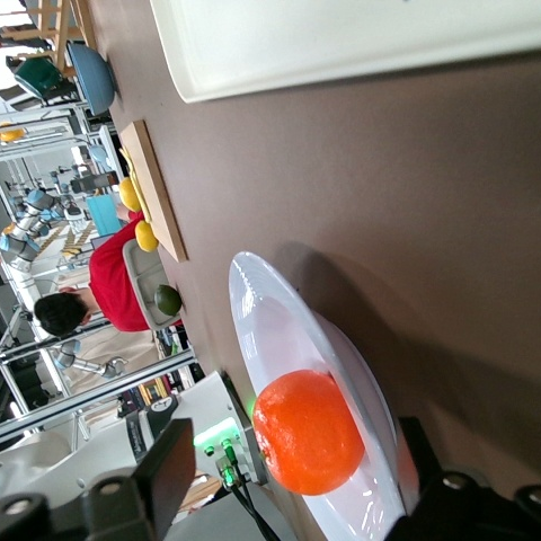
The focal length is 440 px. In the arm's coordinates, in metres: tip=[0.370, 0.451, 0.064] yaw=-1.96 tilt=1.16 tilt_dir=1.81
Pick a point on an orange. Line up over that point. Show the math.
Orange: at (307, 434)
Going straight down, the gripper lands at: (358, 400)
Error right in the picture ≈ -0.028 m
Error up in the picture ≈ -0.059 m
Picture right, in the arm's axes = (cos(yaw), sin(yaw)) = (cos(-1.96), sin(-1.96)) = (-0.379, -0.925)
Picture up, in the arm's axes = (-sin(yaw), cos(yaw)) = (0.925, -0.379)
Move = error right × picture right + error up × picture up = -0.028 × (-0.379, -0.925) + (-0.059) × (0.925, -0.379) = (-0.044, 0.048) m
Target = tip + move = (0.370, 0.451) + (-0.044, 0.048) = (0.326, 0.499) m
Length of the move = √((-0.044)² + 0.048²) = 0.065 m
Lined up before moving (within 0.02 m)? 0.065 ≥ 0.02, so no
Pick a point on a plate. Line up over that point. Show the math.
Plate: at (284, 338)
Going straight down, the gripper lands at: (358, 400)
Error right in the picture ≈ -0.117 m
Error up in the picture ≈ -0.085 m (measured parallel to the ground, though from here the point appears above the landing spot)
Picture right, in the arm's axes = (cos(yaw), sin(yaw)) = (cos(-1.96), sin(-1.96)) = (-0.379, -0.925)
Picture up, in the arm's axes = (-sin(yaw), cos(yaw)) = (0.925, -0.379)
Move = error right × picture right + error up × picture up = -0.117 × (-0.379, -0.925) + (-0.085) × (0.925, -0.379) = (-0.034, 0.140) m
Target = tip + move = (0.370, 0.451) + (-0.034, 0.140) = (0.336, 0.591) m
Length of the move = √((-0.034)² + 0.140²) = 0.144 m
Lined up before moving (within 0.02 m)? 0.144 ≥ 0.02, so no
